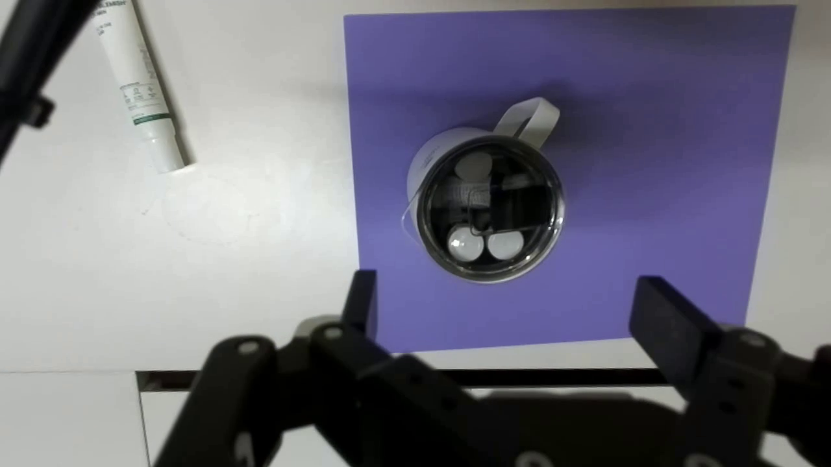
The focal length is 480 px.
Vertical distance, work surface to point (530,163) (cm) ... 10
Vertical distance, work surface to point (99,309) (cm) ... 0
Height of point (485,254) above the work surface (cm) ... 9
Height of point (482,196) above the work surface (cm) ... 9
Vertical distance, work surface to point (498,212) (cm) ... 10
